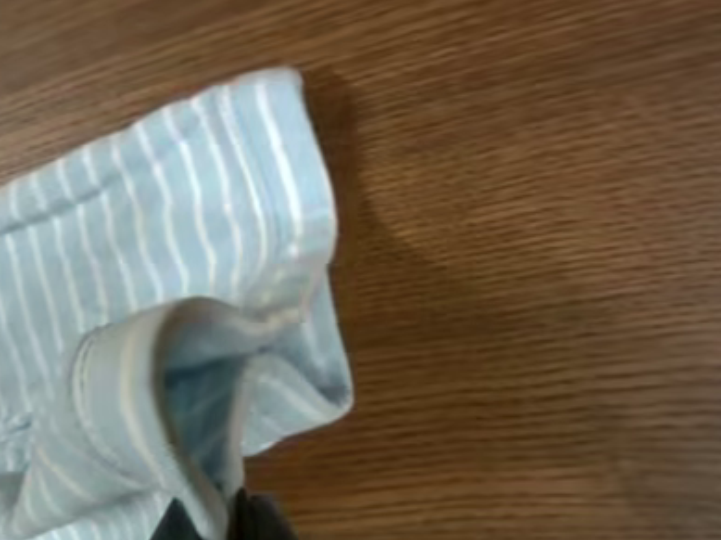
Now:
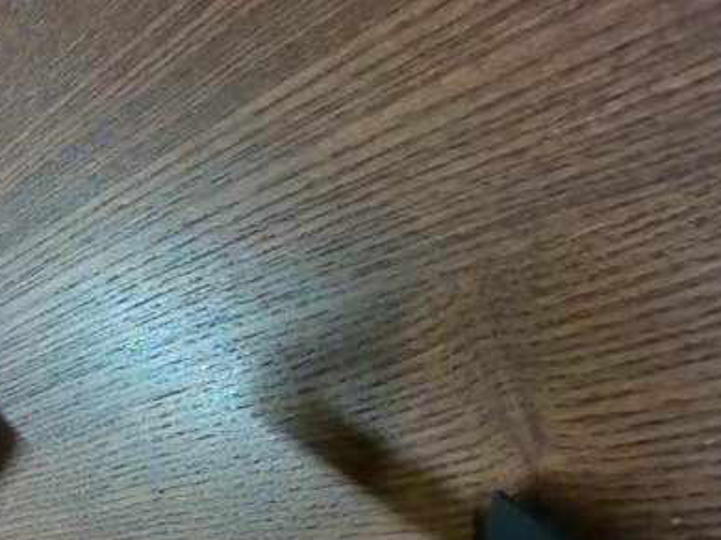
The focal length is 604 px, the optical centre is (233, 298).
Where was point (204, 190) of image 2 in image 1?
out of view
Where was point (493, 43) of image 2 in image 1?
out of view
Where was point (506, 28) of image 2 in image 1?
out of view
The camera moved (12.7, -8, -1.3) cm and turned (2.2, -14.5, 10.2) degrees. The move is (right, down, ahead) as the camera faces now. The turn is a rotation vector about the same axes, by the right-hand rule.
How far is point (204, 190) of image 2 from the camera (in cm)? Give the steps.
Same point in image 1: out of view, so can't triangulate
Depth by eye ≈ 12.1 cm
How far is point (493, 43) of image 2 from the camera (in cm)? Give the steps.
Same point in image 1: out of view, so can't triangulate
Depth by eye ≈ 9.0 cm
